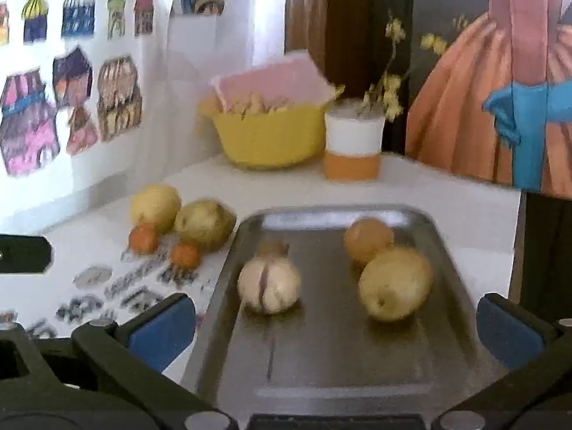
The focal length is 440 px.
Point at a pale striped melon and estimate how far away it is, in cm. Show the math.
Pixel: (268, 286)
Edge pixels: (237, 285), (300, 287)
Size in pixels = sqrt((300 - 237)**2 + (287 - 285)**2) = 63 px
Actual size ~ 4.9 cm
Distance from the camera = focal length * actual size / size in pixels = 440 * 4.9 / 63 = 34.2 cm
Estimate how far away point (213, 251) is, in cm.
42.0
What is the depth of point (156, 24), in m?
0.533
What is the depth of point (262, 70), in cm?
63.2
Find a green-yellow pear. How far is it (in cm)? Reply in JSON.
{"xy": [204, 222], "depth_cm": 39.2}
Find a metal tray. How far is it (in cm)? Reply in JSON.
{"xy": [331, 365], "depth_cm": 28.1}
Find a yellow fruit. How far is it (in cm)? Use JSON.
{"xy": [155, 206], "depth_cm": 42.5}
